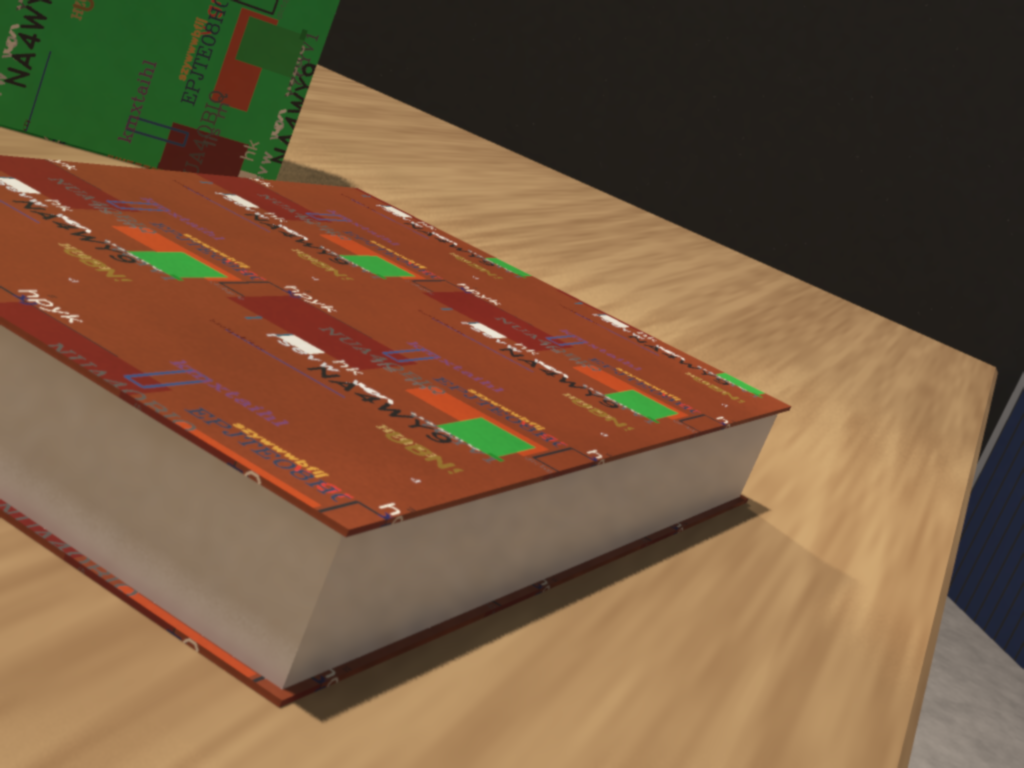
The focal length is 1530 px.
Q: Order the spot at (937, 714) and the book at (327, 417) by distance to the camera: which is closest?
A: The book at (327, 417)
Q: How far does the spot at (322, 342) sit from the book at (327, 417)? A rough figure will do.
A: 3 cm
Q: From this vantage point, how far off is the spot at (322, 342)? A rough figure will do.
A: 23 cm
Q: Estimate the real-world distance between the spot at (136, 401) and the spot at (335, 618). A rough figure will do.
A: 3 cm
Q: Tell me how far into the scene the spot at (136, 401) sits, measured from the camera. A rough figure will do.
A: 18 cm
Q: How long would a straight line from the spot at (170, 576) to the spot at (790, 327) be? A rough figure will do.
A: 43 cm
Q: What is the true 3D distance from the spot at (864, 455) to the spot at (937, 714)? A rough figure will do.
A: 274 cm
Q: Give me the range from the camera to the spot at (335, 618). A rough figure will do.
A: 18 cm
